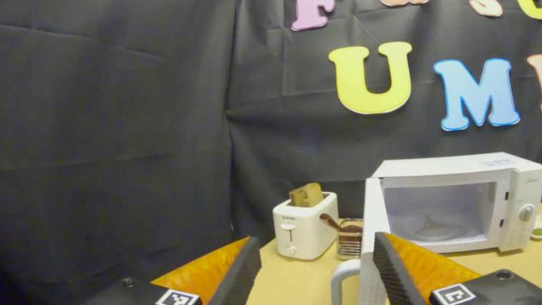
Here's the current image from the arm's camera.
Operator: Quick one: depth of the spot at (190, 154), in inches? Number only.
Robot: 36.2
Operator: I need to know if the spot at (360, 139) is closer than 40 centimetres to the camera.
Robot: nope
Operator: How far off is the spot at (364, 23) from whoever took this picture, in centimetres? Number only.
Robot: 87.9
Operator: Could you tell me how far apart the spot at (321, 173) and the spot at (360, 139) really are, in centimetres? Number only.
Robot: 22.6
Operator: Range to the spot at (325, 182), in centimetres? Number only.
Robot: 95.7
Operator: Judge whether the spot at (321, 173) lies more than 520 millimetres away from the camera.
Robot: yep
